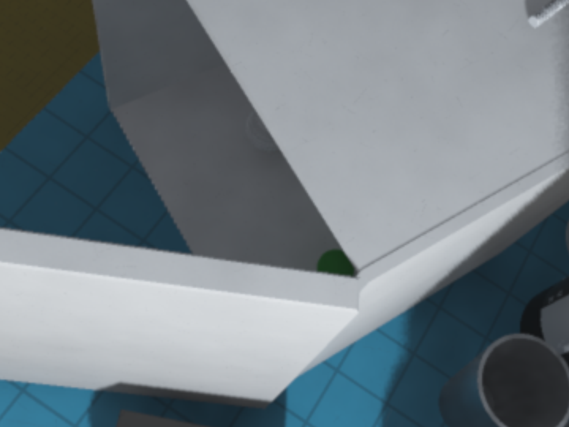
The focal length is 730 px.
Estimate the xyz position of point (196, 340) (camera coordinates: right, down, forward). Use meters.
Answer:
(-0.042, 0.061, 0.356)

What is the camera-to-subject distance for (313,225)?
619mm

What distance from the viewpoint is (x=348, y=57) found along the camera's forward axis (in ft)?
1.050

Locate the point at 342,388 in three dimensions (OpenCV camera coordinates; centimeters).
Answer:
(4.6, 13.7, 57.8)

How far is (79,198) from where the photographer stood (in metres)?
0.605

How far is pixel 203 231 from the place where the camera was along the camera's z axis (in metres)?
0.603

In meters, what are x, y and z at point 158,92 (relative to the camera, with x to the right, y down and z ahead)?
(-0.110, -0.106, 0.644)

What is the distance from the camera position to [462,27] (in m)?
0.336

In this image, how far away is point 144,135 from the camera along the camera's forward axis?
62.7 cm

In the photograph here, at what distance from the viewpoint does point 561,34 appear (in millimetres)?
343

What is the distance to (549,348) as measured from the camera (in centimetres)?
49.9

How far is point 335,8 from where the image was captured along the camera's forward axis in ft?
1.079
